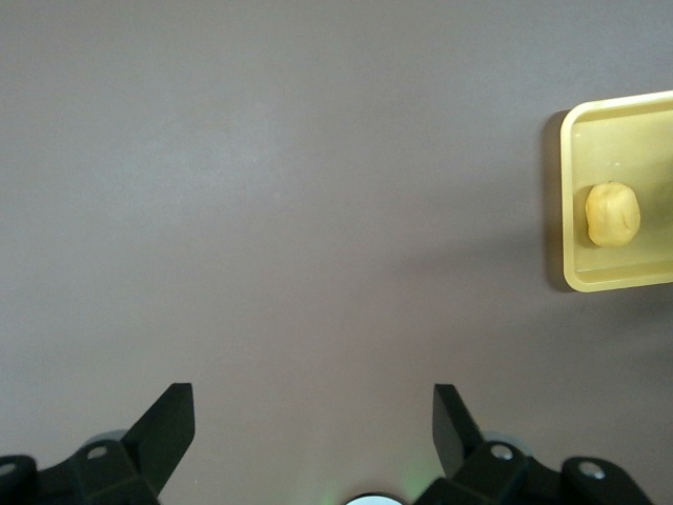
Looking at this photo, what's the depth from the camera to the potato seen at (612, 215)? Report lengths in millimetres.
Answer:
roughly 544 mm
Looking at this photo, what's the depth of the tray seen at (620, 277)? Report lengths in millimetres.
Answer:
roughly 593 mm
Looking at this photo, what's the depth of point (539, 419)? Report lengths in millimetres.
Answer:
roughly 648 mm
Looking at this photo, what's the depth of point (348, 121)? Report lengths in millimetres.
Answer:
roughly 568 mm
